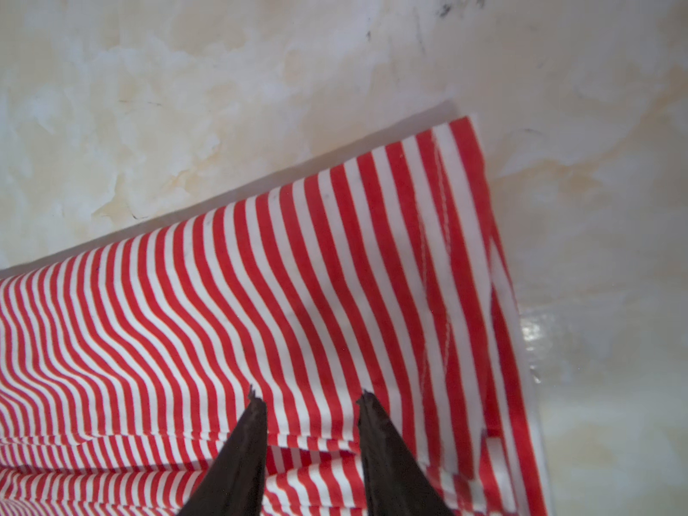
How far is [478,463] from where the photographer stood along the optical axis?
4.27 inches

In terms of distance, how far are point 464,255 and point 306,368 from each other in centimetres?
7.1

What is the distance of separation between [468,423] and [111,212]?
0.169 m

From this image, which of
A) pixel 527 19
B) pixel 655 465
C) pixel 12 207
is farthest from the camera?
pixel 12 207

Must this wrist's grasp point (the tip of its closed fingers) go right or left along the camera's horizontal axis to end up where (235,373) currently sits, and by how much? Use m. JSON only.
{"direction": "left", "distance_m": 0.037}

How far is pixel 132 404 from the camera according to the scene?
0.145m

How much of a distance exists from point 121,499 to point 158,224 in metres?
0.151

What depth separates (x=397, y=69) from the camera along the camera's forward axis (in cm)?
9.4

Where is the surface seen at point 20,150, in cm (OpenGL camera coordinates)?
(-16.2, 5.0, -12.6)

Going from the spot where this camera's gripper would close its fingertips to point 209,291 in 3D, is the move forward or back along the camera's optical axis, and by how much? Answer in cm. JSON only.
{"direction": "forward", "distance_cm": 1.9}

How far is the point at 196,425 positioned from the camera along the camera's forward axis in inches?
5.43

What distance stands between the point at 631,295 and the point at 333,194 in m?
0.095

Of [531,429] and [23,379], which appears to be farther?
[23,379]

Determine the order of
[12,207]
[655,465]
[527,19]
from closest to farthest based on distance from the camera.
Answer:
1. [527,19]
2. [655,465]
3. [12,207]

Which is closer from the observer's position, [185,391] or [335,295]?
[335,295]

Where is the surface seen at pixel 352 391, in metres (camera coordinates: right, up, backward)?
(0.003, -0.048, -0.116)

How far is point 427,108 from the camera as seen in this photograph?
0.313 feet

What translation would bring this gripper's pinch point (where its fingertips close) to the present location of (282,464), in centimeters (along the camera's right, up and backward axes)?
(-1.6, -3.9, -3.5)

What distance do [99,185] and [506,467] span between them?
0.643 ft

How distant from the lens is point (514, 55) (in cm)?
8.9

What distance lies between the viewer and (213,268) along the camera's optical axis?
11.1 cm

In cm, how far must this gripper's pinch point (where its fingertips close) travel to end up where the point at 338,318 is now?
3.1

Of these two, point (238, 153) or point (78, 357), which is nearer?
point (238, 153)

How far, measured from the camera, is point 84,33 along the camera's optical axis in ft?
0.358

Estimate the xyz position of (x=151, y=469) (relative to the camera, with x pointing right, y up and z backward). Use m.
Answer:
(-0.107, -0.110, -0.154)

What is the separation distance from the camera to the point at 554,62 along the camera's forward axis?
88 mm

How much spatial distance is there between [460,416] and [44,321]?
0.201 m
